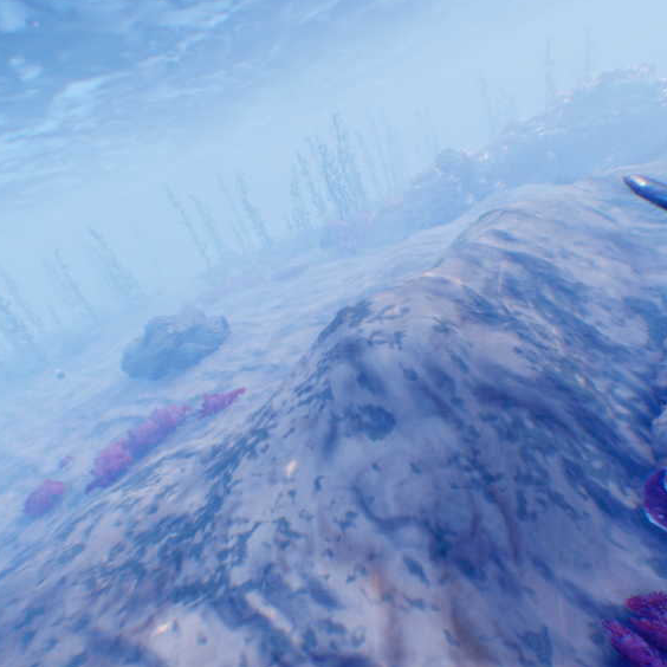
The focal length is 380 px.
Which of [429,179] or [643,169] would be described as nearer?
[643,169]

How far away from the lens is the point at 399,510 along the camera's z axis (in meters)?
4.30

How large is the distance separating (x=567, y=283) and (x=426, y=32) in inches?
1530

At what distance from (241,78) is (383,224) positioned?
1452cm

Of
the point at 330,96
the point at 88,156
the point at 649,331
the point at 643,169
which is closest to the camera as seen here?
the point at 649,331

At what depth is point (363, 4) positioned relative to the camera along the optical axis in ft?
73.4

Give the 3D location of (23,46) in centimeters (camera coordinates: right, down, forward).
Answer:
(-1097, -1009, 1344)

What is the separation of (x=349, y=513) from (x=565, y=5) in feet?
234

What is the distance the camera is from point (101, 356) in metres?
23.9

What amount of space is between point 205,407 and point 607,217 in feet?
38.8

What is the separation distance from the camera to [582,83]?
26.1 metres

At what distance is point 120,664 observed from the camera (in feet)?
12.5

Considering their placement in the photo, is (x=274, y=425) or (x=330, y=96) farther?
(x=330, y=96)

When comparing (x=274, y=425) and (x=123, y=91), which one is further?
(x=123, y=91)

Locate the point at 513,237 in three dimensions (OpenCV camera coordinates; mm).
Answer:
(3578, -1902, 7647)

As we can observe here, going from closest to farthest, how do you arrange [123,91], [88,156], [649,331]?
1. [649,331]
2. [123,91]
3. [88,156]

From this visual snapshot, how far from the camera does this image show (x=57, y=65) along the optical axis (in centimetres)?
1556

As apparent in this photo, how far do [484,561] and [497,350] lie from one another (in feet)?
8.74

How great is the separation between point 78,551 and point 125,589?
5.99 feet

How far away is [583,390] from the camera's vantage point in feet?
18.1

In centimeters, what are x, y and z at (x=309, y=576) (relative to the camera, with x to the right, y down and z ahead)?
(-27, 264, 403)

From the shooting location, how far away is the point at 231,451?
6.04 m

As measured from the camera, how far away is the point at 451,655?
11.6 ft
